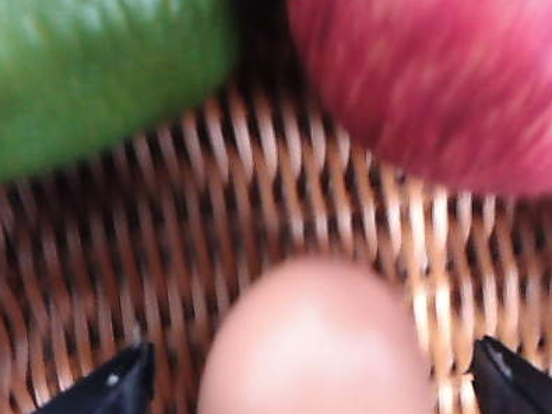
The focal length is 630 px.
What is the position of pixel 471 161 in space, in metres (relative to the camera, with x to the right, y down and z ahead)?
(0.025, -0.006, 0.080)

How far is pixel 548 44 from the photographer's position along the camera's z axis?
6.6 cm

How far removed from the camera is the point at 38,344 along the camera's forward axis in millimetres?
140

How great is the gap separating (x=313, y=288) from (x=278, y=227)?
31mm

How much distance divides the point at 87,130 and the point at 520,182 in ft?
0.22

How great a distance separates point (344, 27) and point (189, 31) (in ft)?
0.10

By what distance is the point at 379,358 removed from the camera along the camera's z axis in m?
0.10

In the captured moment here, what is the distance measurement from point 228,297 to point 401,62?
0.08 m

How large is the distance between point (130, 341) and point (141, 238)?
2.3 cm

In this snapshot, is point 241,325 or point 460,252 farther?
point 460,252

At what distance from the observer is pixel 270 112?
0.441 feet

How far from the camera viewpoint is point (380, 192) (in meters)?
0.14

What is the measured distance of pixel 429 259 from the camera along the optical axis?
0.14 metres

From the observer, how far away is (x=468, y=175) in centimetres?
8.4

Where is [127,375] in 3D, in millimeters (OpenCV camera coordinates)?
(-25, 29, 110)

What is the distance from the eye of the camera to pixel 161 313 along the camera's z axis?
0.14 metres

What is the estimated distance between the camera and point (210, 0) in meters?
0.10

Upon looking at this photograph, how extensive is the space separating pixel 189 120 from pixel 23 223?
41 mm

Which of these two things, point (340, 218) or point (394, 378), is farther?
point (340, 218)

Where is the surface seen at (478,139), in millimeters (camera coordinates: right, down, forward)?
(25, -8, 76)

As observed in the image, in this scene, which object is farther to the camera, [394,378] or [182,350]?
[182,350]
